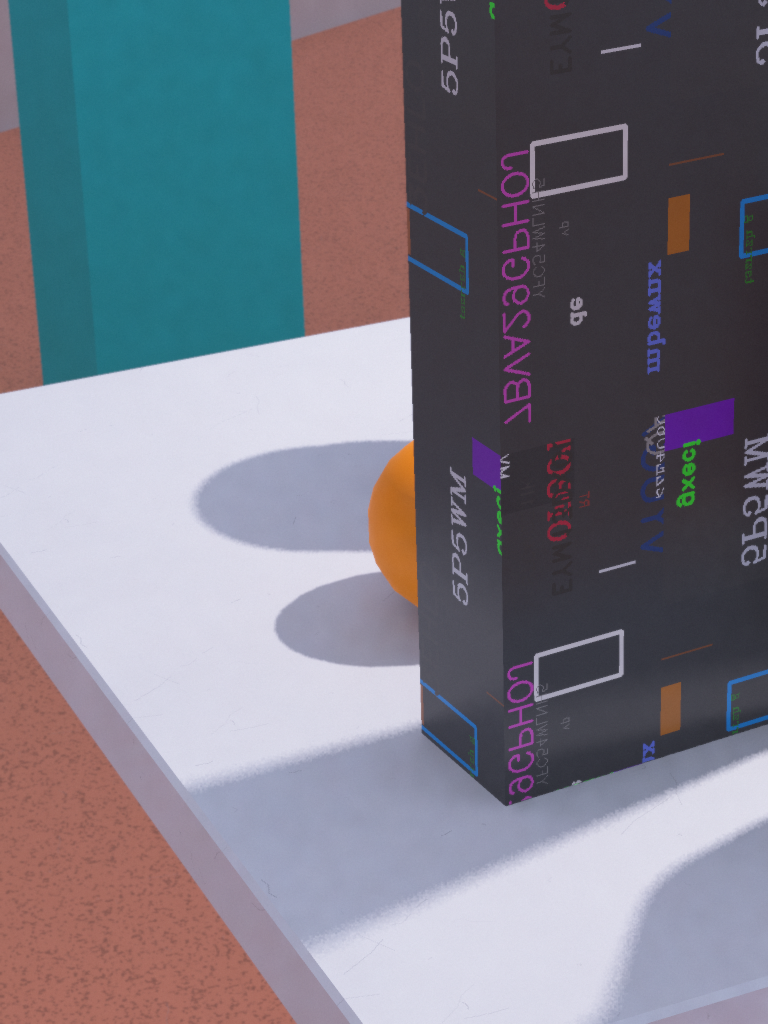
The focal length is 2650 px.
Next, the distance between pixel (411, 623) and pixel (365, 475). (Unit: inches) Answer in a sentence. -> The actual distance between pixel (411, 623) and pixel (365, 475) is close to 5.0 inches.
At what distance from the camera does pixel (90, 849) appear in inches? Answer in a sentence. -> In camera coordinates, pixel (90, 849) has a depth of 99.9 inches.
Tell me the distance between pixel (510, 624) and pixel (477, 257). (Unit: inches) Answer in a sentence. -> The Euclidean distance from pixel (510, 624) to pixel (477, 257) measures 4.3 inches.
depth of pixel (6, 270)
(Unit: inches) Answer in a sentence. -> The camera is separated from pixel (6, 270) by 159.8 inches.
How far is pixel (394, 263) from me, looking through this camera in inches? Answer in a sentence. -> The camera sees pixel (394, 263) at a depth of 158.8 inches.
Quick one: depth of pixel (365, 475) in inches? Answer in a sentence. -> From where the picture was taken, pixel (365, 475) is about 40.2 inches away.
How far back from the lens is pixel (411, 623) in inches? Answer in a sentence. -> The distance from the camera to pixel (411, 623) is 35.7 inches.
